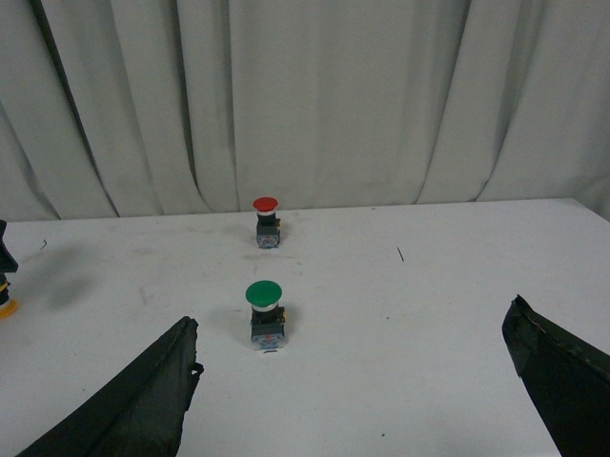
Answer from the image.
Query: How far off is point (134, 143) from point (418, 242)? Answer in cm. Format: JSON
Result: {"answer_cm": 49.1}
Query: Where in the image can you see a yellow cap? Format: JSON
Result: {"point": [7, 307]}
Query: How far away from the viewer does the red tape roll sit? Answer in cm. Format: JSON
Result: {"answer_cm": null}
